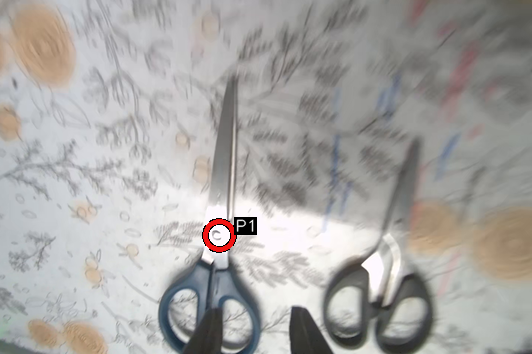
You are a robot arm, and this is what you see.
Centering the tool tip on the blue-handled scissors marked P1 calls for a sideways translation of 2.3 cm to the left.
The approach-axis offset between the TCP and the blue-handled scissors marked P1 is 5.9 cm.
